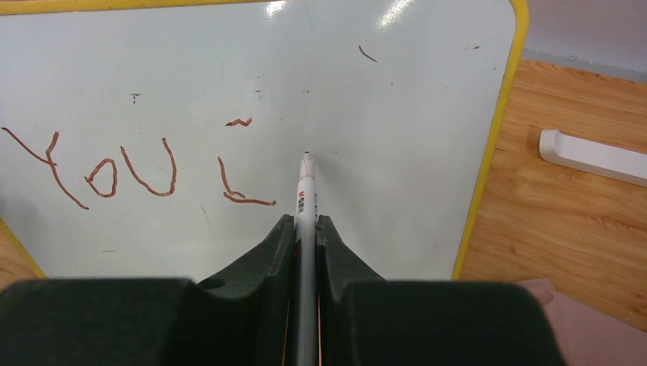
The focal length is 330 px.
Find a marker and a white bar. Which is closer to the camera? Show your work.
Marker: pixel (304, 320), depth ≈ 10.0 cm
White bar: pixel (600, 159), depth ≈ 35.8 cm
Depths: 10.0 < 35.8
Closer: marker
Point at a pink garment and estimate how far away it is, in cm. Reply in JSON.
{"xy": [598, 342], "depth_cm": 27.5}
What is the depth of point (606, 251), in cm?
34.3
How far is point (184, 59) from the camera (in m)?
0.17
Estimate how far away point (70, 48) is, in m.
0.17
